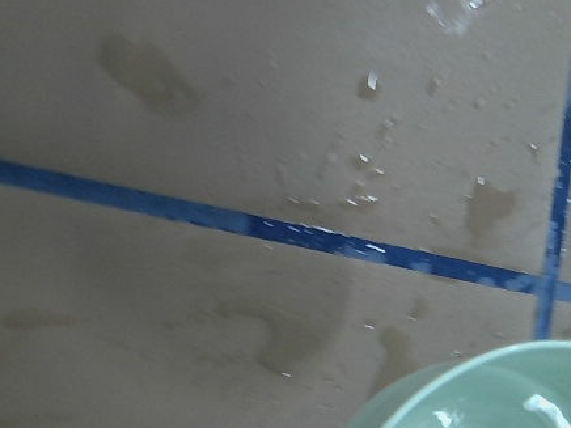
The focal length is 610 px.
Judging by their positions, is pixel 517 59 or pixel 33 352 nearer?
pixel 33 352

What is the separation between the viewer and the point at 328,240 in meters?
0.29

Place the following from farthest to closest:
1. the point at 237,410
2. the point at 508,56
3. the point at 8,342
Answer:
the point at 508,56 > the point at 237,410 > the point at 8,342

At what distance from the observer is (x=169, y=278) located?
0.27 meters

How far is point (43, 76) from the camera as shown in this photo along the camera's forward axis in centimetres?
26.2

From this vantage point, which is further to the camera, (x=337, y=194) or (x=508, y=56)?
(x=508, y=56)

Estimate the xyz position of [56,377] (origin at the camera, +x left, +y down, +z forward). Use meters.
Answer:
(0.098, 0.070, 0.256)

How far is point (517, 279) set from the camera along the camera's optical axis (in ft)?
1.03

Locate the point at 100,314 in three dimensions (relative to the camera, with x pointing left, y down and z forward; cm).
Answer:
(8.1, 4.4, 26.2)

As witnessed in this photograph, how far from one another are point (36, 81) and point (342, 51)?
140mm

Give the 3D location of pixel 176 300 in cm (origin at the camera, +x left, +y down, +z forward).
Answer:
(4.9, 3.9, 27.0)

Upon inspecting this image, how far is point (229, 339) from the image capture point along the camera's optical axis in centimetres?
27.6

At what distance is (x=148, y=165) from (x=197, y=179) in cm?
2.2

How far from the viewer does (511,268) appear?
0.31 m

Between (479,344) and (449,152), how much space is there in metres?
0.10

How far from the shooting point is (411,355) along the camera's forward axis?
0.30 m

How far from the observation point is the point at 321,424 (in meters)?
0.28

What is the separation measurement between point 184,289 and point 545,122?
0.20m

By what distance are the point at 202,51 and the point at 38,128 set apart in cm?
7.9

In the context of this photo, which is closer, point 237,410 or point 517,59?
point 237,410

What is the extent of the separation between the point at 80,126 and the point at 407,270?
0.545ft

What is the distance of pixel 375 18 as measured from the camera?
0.989 feet

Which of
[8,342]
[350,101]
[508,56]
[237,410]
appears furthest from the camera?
[508,56]
